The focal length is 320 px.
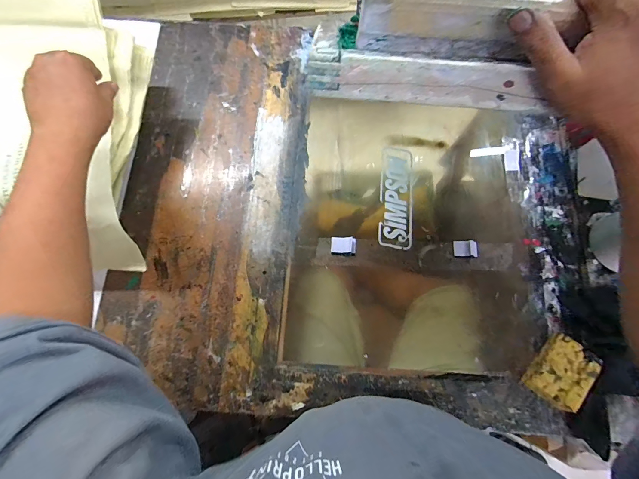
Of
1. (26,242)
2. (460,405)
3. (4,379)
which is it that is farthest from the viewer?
(460,405)

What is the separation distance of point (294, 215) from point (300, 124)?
0.611 feet

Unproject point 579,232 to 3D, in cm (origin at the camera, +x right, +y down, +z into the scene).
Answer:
(45.0, -1.2, 54.6)

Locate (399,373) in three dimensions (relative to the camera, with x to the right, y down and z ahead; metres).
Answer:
(0.128, 0.214, 0.505)

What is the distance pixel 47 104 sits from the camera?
1.030ft

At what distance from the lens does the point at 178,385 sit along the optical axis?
0.492 meters

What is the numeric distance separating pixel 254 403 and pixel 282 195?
350 millimetres

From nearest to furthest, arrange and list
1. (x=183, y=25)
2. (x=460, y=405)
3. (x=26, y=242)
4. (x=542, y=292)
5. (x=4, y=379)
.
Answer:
(x=4, y=379), (x=26, y=242), (x=460, y=405), (x=542, y=292), (x=183, y=25)

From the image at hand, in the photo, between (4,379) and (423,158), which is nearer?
(4,379)

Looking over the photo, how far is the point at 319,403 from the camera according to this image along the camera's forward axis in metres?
0.489

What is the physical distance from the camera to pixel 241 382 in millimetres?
498

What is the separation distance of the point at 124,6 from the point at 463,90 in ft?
4.370

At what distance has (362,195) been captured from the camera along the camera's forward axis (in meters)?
1.170

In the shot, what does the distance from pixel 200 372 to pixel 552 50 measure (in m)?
0.572

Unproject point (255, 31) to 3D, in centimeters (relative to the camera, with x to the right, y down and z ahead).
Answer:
(-13.9, -45.1, 68.5)

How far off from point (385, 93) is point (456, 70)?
60 mm

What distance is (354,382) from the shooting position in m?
0.497

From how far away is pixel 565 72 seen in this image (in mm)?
245

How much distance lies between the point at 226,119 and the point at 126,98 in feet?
0.566

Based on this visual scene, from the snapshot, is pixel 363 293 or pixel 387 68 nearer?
pixel 387 68

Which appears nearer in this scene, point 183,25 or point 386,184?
point 386,184

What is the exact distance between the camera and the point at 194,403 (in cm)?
48.7

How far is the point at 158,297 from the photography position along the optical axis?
528 mm
